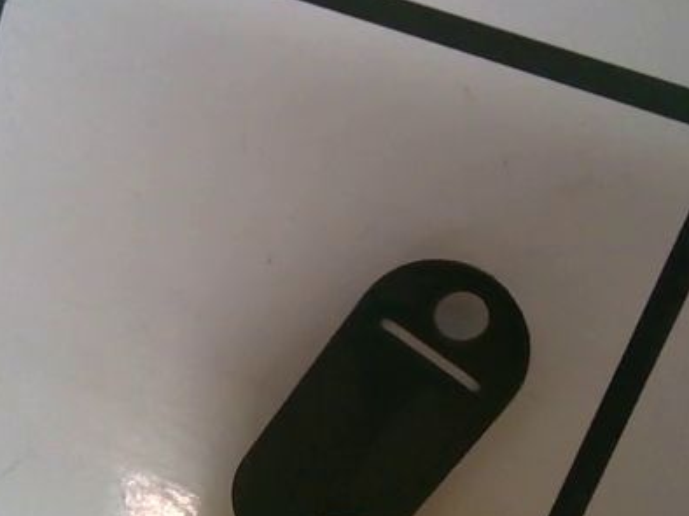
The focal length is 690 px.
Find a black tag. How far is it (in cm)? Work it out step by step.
Location: (385, 415)
Endpoints: (310, 367), (449, 471)
Apparent size = √((449 − 310)² + (471 − 367)²) = 174 px
Real size ≈ 2.3 cm
Depth = focal length × real size ÷ apparent size = 690 × 2.3 ÷ 174 = 9.1 cm
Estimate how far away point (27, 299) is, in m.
0.103
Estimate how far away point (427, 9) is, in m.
0.087
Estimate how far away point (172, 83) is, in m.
0.095
